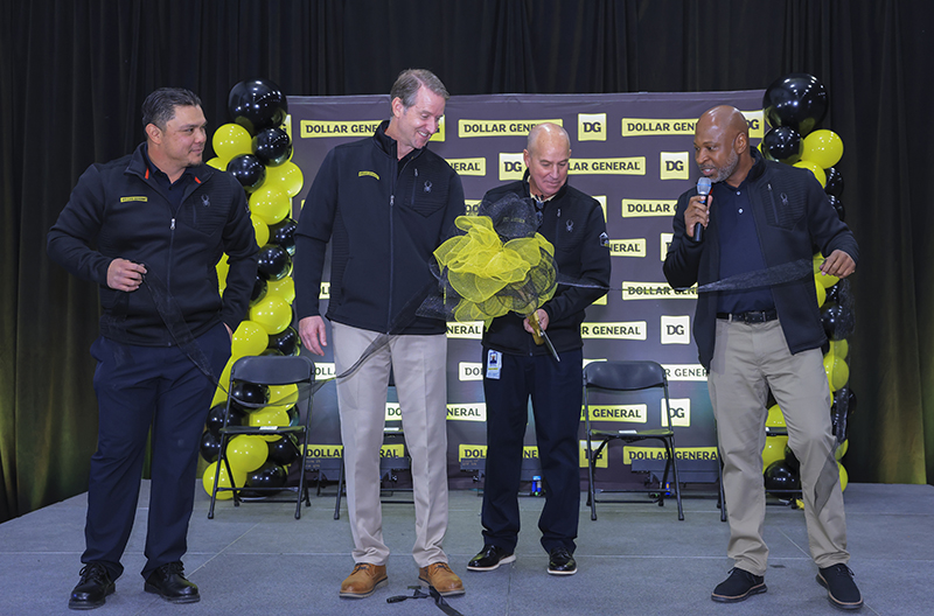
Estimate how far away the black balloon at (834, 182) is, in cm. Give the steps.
Edge pixels: (835, 167), (833, 195)
Actual span ≈ 17.9 cm
Span in the image = sqrt((835 - 833)^2 + (195 - 167)^2) = 28 px
Focal length ≈ 710 px
Depth = focal length * actual span / span in the image = 710 * 17.9 / 28 = 453.9 cm
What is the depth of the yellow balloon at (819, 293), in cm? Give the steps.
Edge pixels: (815, 274), (820, 307)
Actual span ≈ 20.6 cm
Span in the image = sqrt((820 - 815)^2 + (307 - 274)^2) = 33 px
Depth = focal length * actual span / span in the image = 710 * 20.6 / 33 = 443.2 cm
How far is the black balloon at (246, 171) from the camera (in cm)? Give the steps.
Edge pixels: (234, 157), (261, 186)
Actual span ≈ 25.2 cm
Span in the image = sqrt((261 - 234)^2 + (186 - 157)^2) = 40 px
Depth = focal length * actual span / span in the image = 710 * 25.2 / 40 = 447.3 cm
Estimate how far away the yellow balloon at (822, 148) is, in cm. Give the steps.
Edge pixels: (802, 149), (843, 149)
Actual span ≈ 26.0 cm
Span in the image = 843 - 802 = 41 px
Depth = focal length * actual span / span in the image = 710 * 26.0 / 41 = 450.2 cm
